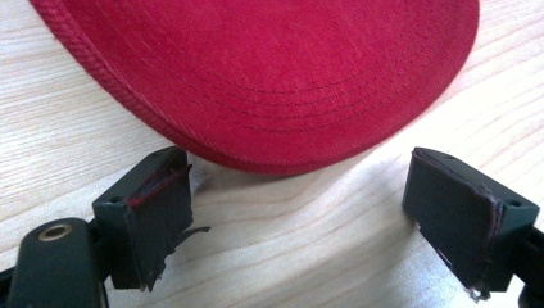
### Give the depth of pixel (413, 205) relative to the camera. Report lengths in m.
Roughly 0.089 metres.

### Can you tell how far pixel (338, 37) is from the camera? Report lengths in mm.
Estimated at 126 millimetres.

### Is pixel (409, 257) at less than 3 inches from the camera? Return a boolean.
false

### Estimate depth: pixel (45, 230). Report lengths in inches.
Close to 2.2 inches.

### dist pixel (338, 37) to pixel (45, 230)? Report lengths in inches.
~4.9 inches

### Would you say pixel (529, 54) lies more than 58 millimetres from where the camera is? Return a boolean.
true

